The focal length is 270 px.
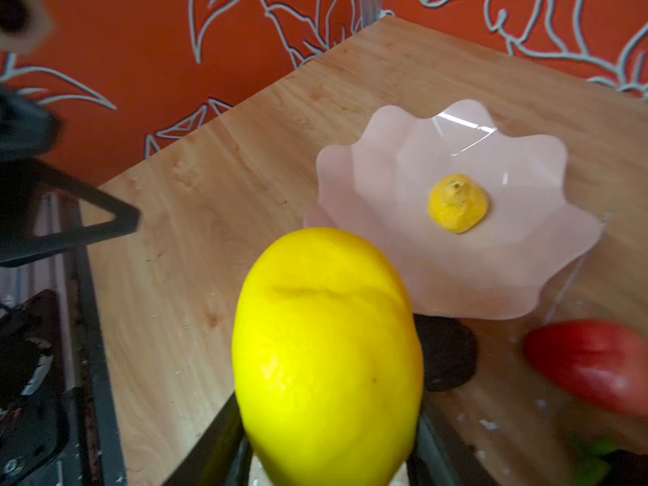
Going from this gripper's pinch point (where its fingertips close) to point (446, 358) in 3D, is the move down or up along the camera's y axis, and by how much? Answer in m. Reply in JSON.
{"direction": "down", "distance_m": 0.030}

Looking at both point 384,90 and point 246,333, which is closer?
point 246,333

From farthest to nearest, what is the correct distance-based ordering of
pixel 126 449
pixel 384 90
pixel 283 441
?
pixel 384 90 > pixel 126 449 > pixel 283 441

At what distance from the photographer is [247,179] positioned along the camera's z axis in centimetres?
41.7

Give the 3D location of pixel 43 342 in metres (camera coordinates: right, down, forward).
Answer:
(-0.321, 0.106, 0.321)

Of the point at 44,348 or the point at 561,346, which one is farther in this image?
the point at 44,348

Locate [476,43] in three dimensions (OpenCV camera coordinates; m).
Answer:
(0.282, -0.342, 0.487)

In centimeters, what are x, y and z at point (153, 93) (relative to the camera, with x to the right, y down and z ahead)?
(-30.5, -25.1, 48.9)

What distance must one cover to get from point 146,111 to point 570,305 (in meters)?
0.67

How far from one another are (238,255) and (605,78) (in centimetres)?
56.0

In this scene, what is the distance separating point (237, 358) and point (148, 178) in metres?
0.48

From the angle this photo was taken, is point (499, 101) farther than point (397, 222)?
Yes

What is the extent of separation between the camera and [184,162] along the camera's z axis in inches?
18.37

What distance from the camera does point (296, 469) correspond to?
70mm

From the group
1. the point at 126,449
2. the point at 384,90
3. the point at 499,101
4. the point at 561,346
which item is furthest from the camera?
the point at 384,90

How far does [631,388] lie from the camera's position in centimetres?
17.7

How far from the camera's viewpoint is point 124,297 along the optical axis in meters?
0.35

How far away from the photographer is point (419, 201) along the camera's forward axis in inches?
12.92

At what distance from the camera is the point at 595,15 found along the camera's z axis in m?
0.35

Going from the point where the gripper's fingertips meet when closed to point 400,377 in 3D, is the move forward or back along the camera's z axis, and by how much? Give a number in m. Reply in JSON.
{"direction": "back", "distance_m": 0.018}

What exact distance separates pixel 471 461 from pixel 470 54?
594mm

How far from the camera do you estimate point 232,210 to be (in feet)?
1.28

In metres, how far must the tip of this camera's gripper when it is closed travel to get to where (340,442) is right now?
0.03

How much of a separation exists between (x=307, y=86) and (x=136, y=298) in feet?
1.42

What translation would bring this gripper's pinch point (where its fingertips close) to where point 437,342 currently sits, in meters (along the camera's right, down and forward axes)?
(0.083, 0.021, 0.108)

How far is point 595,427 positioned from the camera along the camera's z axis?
0.671 feet
